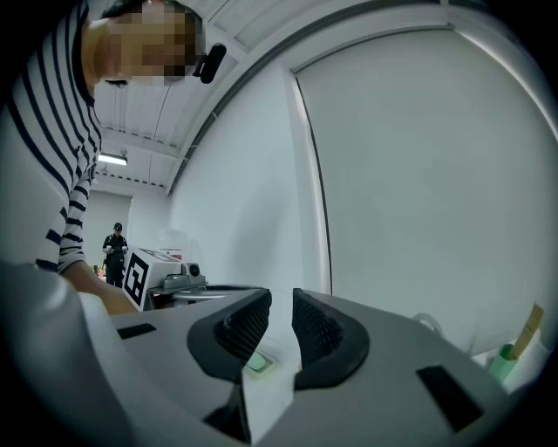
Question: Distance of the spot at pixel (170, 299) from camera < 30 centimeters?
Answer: Yes

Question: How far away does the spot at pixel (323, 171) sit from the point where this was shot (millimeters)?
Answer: 506 millimeters or so.

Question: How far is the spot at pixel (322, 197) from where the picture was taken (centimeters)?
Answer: Approximately 49.6 centimeters.

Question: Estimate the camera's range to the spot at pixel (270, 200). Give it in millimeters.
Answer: Roughly 449 millimeters.

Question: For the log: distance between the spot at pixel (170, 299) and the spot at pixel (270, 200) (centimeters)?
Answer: Approximately 38.6 centimeters.

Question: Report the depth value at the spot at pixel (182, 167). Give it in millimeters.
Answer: Roughly 2070 millimeters.

